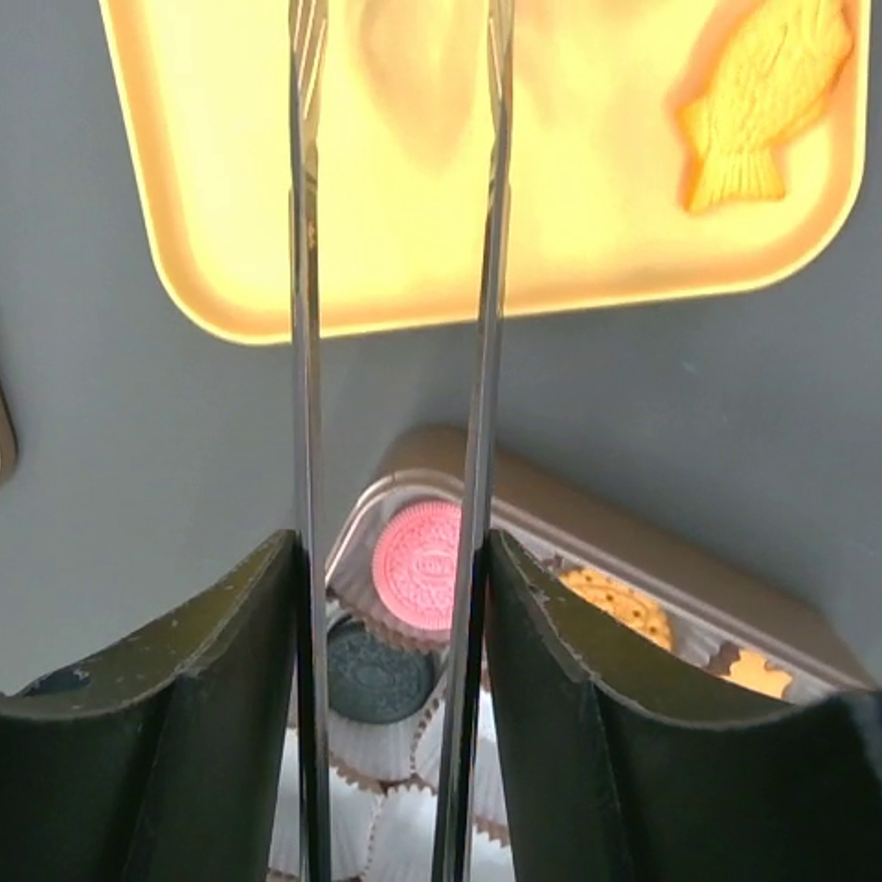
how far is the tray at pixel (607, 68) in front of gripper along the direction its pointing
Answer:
roughly 0.147 metres
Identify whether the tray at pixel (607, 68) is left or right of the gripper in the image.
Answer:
right
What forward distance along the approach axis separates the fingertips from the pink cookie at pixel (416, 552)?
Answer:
roughly 0.053 metres
